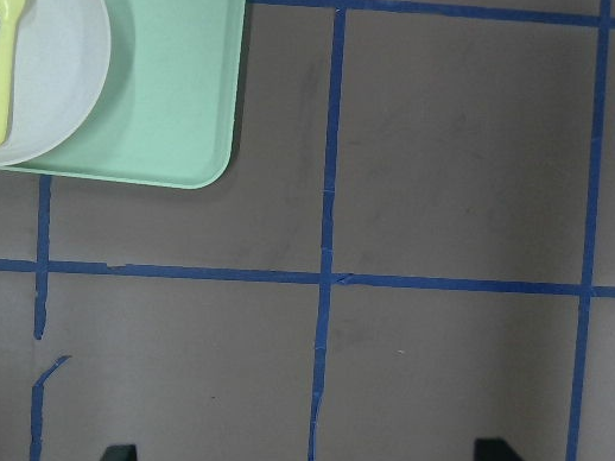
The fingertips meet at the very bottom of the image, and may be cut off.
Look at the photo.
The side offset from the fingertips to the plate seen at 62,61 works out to 18 centimeters to the left.
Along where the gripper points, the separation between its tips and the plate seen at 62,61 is 32 centimeters.
